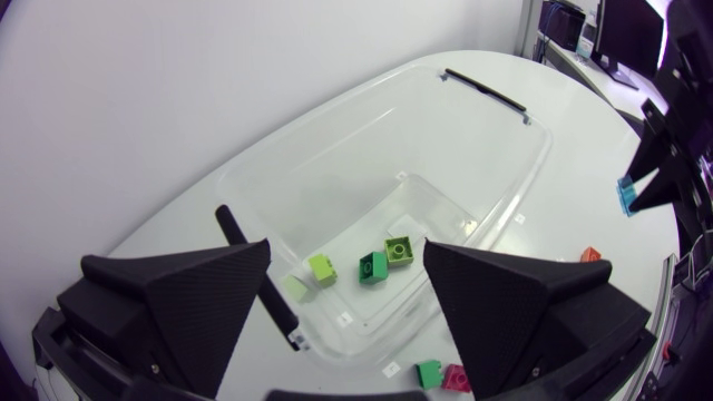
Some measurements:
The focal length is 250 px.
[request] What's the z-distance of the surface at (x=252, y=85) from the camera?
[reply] That's 43.2 cm.
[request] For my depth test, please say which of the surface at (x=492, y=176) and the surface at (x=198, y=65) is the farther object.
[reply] The surface at (x=198, y=65), I'd say.
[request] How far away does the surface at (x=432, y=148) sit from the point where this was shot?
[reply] Depth: 34.8 cm.
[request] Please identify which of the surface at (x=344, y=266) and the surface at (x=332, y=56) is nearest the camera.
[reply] The surface at (x=344, y=266), I think.
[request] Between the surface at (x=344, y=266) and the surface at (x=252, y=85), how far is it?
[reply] Roughly 36.2 cm in a straight line.
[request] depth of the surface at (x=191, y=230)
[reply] It's 38.0 cm away.
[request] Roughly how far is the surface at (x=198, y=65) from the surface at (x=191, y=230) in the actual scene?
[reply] That's roughly 28.5 cm.
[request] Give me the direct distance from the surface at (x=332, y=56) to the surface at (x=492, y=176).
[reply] Best guess: 41.3 cm.
